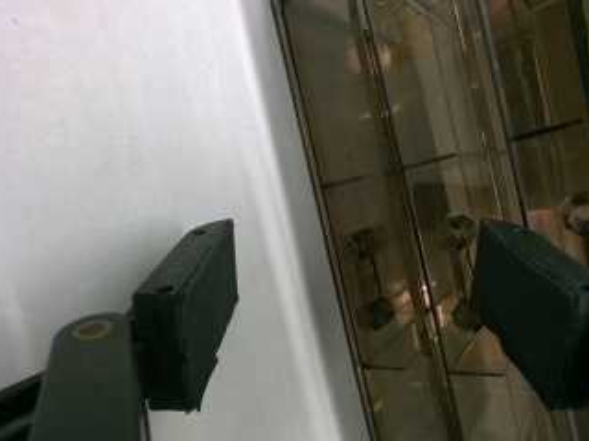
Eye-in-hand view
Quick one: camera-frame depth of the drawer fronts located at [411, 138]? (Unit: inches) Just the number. 5.0
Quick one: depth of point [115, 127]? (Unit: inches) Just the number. 3.9
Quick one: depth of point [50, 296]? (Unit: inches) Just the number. 3.3
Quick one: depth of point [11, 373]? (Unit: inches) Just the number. 3.1
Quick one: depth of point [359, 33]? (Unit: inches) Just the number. 5.2
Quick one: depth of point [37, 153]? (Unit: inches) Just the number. 3.4
